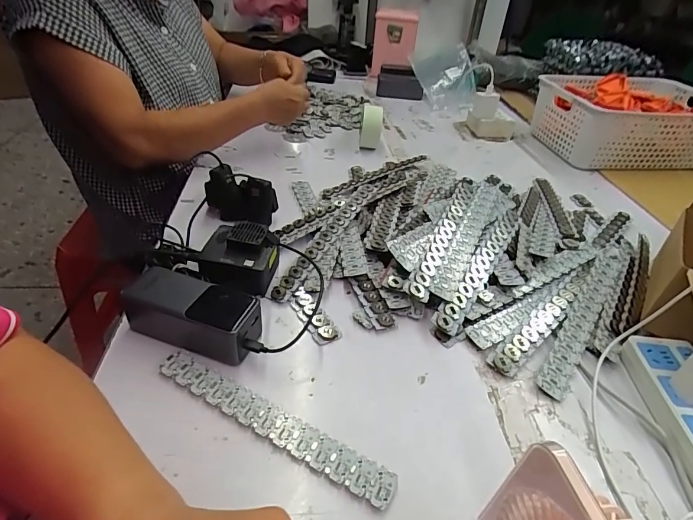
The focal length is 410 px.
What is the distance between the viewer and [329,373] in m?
0.402

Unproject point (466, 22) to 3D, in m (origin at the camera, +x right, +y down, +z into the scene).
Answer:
(0.374, -0.741, 1.273)

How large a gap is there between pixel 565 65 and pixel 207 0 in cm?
139.7

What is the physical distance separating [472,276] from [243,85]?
79.9 centimetres

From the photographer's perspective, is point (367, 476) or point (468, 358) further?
point (468, 358)

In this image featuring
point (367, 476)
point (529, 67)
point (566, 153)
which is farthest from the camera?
point (529, 67)

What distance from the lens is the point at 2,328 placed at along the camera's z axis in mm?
288

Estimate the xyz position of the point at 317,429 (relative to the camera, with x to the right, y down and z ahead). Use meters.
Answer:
(-0.025, 0.145, 0.350)

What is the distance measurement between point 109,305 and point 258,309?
0.746 metres

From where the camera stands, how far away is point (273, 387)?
381 millimetres

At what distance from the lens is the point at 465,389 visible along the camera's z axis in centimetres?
40.0

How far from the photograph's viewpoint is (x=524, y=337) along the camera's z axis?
1.444 feet

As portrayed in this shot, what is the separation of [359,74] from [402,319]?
1049 mm

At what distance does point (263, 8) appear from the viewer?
1.629m

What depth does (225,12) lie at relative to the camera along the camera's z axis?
5.168 ft

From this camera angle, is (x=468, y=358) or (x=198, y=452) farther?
(x=468, y=358)

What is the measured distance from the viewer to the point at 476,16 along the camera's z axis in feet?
4.193

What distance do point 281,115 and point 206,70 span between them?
0.223 meters

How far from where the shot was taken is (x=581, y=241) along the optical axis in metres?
0.573

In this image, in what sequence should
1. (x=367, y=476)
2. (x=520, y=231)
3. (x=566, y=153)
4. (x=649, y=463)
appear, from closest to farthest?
1. (x=367, y=476)
2. (x=649, y=463)
3. (x=520, y=231)
4. (x=566, y=153)

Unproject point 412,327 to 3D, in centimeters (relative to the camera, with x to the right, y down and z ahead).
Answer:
(7.4, 7.5, 45.7)

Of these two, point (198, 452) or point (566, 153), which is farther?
point (566, 153)

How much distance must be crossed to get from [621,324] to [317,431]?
1.179 feet
